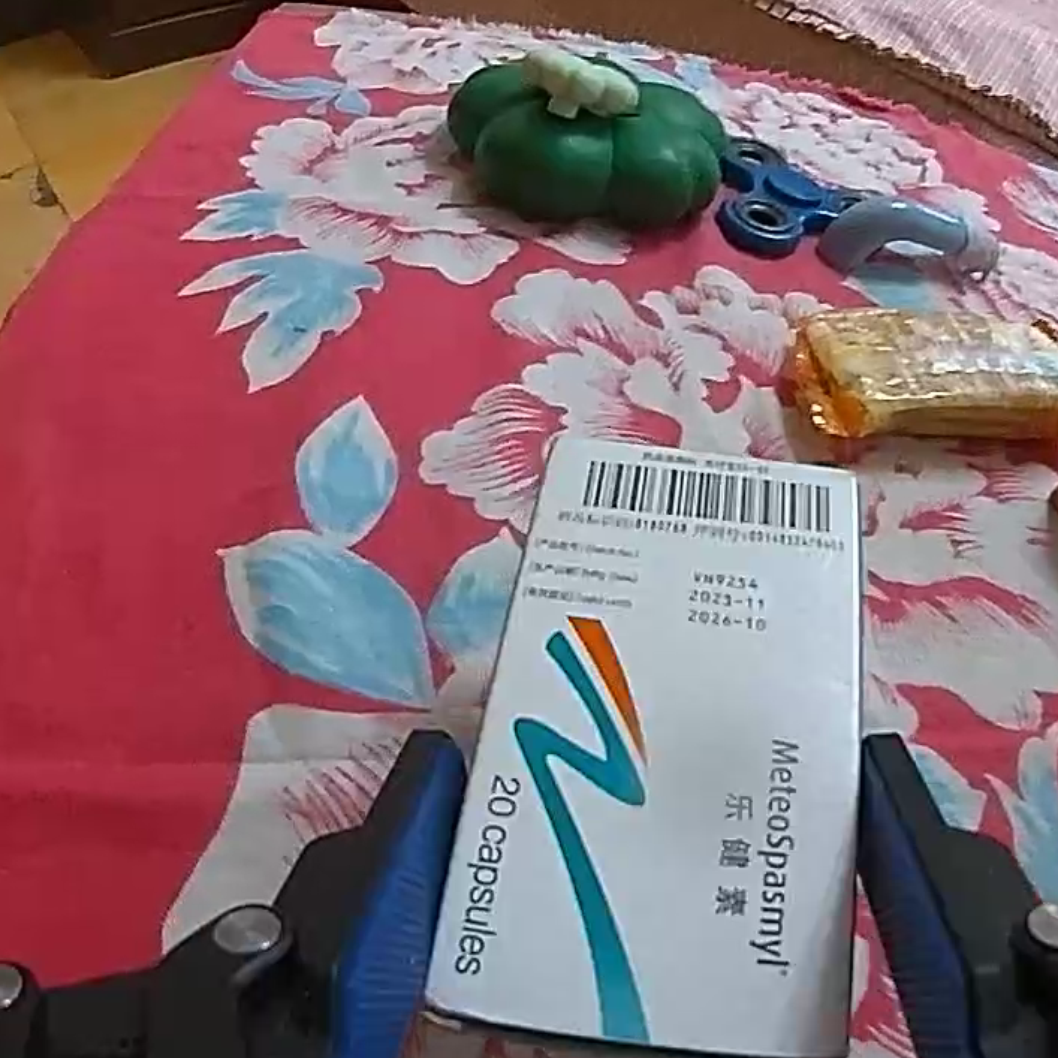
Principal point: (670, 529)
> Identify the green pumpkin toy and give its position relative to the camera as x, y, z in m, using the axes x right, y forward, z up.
(-0.031, 0.264, 0.116)
